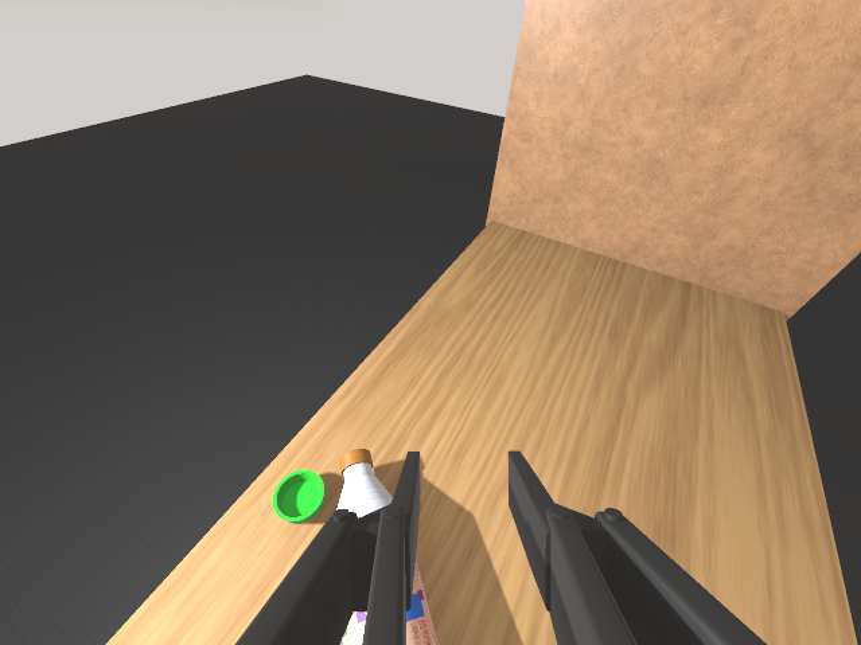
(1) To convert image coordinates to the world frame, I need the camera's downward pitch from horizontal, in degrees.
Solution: Approximately 45 degrees.
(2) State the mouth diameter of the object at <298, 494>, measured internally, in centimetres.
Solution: Approximately 4 cm.
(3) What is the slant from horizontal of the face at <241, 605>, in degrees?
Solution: Approximately 0 degrees.
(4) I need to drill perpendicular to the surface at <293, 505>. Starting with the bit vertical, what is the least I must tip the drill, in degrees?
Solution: Approximately 0 degrees.
